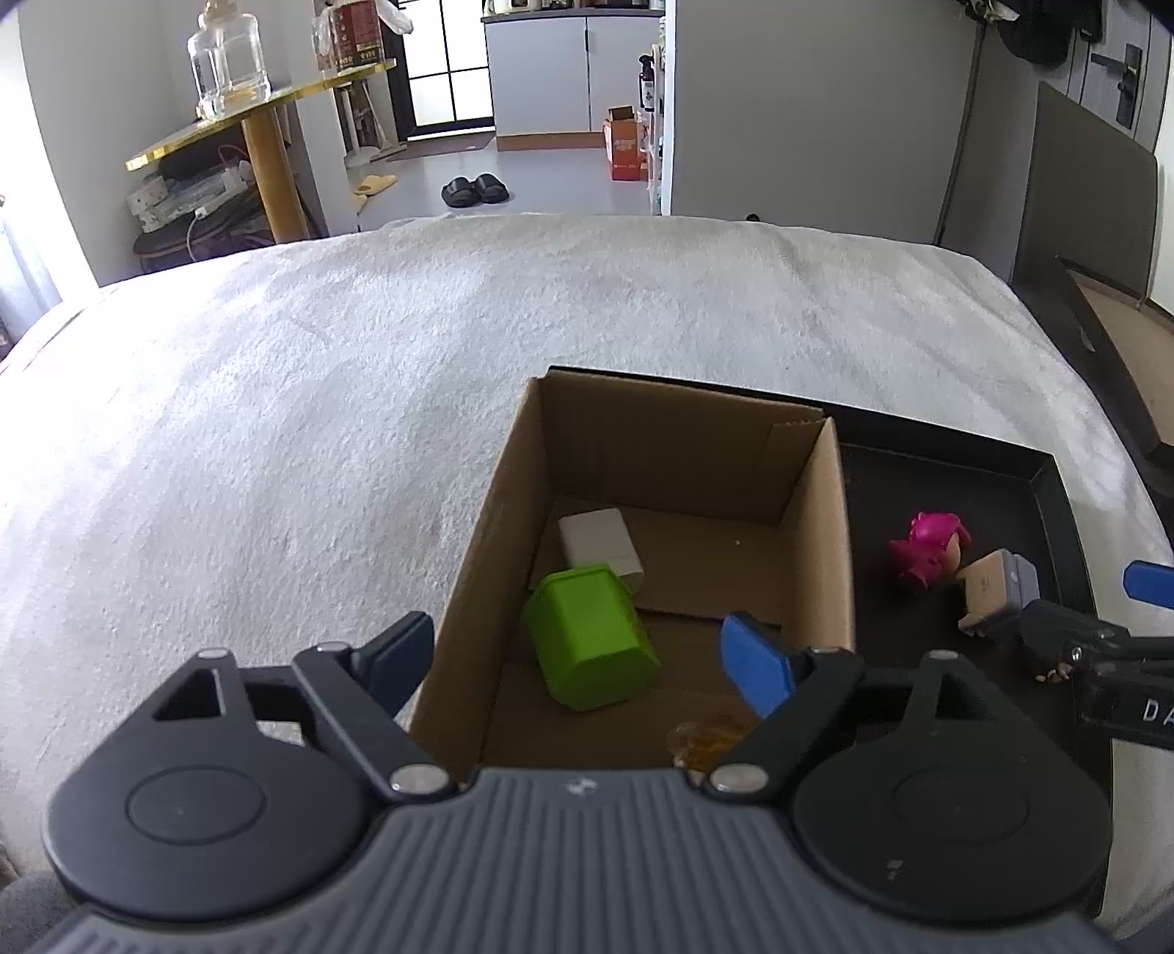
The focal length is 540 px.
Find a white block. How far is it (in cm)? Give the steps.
Location: (599, 547)
Opposite edges: (570, 566), (631, 542)
Size in the image = sqrt((631 - 570)^2 + (566 - 542)^2) = 66 px
True size: about 3.5 cm
Depth = focal length * true size / size in the image = 540 * 3.5 / 66 = 28.6 cm
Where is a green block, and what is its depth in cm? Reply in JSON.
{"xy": [591, 635], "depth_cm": 22.4}
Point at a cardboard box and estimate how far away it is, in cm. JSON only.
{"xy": [830, 529], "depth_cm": 22.1}
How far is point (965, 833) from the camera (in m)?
0.04
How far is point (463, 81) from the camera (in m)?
2.42
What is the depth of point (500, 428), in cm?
39.3
